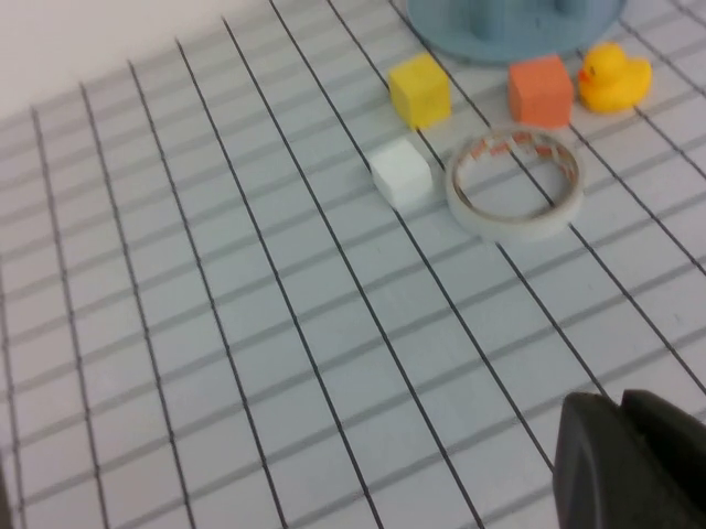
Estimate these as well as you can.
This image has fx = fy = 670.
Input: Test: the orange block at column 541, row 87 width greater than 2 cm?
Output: Yes.
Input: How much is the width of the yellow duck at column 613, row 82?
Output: 4.9 cm.
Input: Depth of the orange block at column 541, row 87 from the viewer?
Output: 47.8 cm.
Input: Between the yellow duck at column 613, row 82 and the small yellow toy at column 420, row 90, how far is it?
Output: 13.7 cm.
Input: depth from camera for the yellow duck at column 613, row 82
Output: 48.3 cm.
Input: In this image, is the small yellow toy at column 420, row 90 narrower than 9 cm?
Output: Yes.
